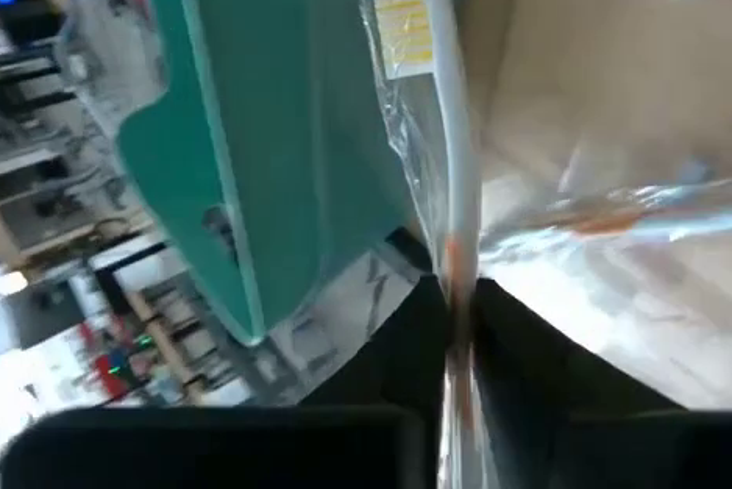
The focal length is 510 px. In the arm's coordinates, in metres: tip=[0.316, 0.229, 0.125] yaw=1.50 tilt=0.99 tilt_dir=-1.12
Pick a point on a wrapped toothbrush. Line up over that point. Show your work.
Wrapped toothbrush: pixel (453, 267)
Where the gripper would land: (724, 136)
Offset right in the image ≈ -0.003 m
Offset up in the image ≈ 0.012 m (measured parallel to the ground, though from here the point appears below the landing spot)
Image right, in the arm's axes = (cos(yaw), sin(yaw)) = (cos(1.50), sin(1.50)) = (0.071, 0.997)
Image up, in the arm's axes = (-sin(yaw), cos(yaw)) = (-0.997, 0.071)
Move = offset right · image right + offset up · image up = -0.003 · (0.071, 0.997) + 0.012 · (-0.997, 0.071) = (-0.012, -0.002) m
New position = tip + move = (0.316, 0.229) + (-0.012, -0.002) = (0.304, 0.227) m
Distance to move = √((-0.012)² + (-0.002)²) = 0.012 m
Lined up to begin with (within 0.02 m)? 0.012 < 0.02, so yes
